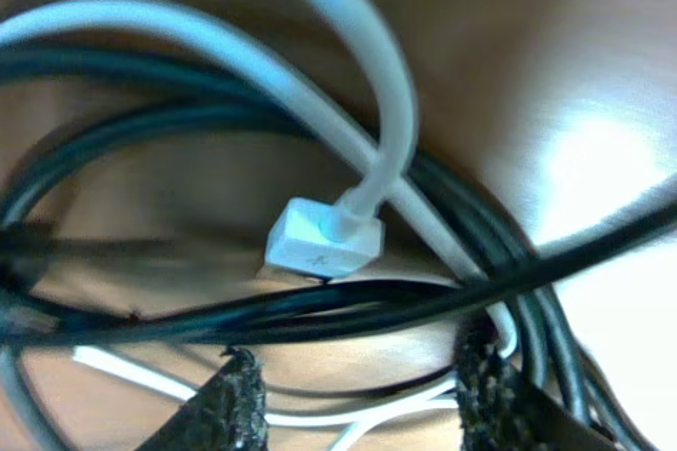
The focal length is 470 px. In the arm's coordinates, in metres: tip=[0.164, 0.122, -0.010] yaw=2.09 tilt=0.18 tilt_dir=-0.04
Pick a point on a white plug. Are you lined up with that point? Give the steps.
White plug: pixel (302, 251)
Going straight down, the gripper lands at: (355, 358)
Gap right in the image ≈ -0.008 m
Gap up in the image ≈ 0.034 m
Image right, in the arm's axes = (cos(yaw), sin(yaw)) = (cos(2.09), sin(2.09)) = (-0.496, 0.868)
Image up, in the arm's axes = (-sin(yaw), cos(yaw)) = (-0.868, -0.496)
Move = gap right × image right + gap up × image up = -0.008 × (-0.496, 0.868) + 0.034 × (-0.868, -0.496) = (-0.026, -0.024) m
New position = tip + move = (0.164, 0.122) + (-0.026, -0.024) = (0.138, 0.098) m
Length of the move = √((-0.026)² + (-0.024)²) = 0.035 m
Lined up (within 0.02 m)? 0.035 ≥ 0.02, so no
